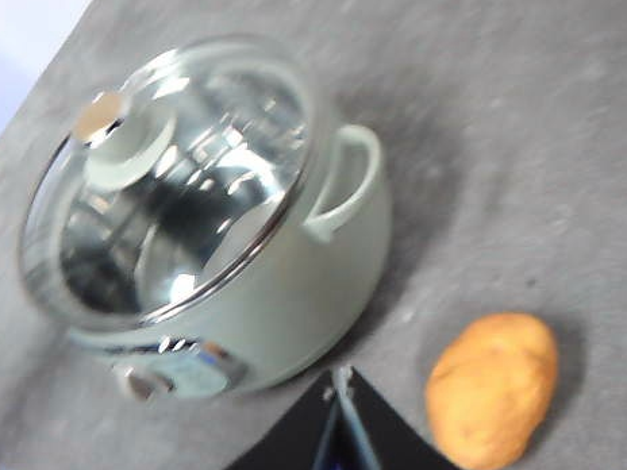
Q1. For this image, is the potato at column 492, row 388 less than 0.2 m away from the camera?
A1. no

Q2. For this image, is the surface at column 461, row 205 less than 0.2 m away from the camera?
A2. no

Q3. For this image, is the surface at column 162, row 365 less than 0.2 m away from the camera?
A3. no

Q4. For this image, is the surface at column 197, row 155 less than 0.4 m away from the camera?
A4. no

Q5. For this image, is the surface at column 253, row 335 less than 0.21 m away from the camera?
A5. no

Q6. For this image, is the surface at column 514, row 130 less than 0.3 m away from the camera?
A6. no

